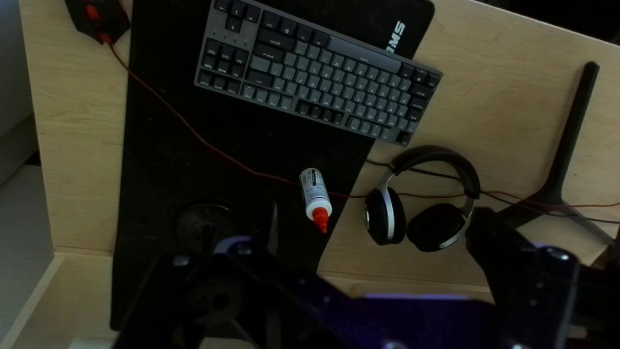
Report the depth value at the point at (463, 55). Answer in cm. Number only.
55.9
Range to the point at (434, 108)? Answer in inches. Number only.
23.8
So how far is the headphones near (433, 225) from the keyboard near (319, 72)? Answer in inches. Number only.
15.0
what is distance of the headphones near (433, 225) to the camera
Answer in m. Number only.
0.703
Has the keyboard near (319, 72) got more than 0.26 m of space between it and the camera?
yes
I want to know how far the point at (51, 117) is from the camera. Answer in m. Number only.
0.533
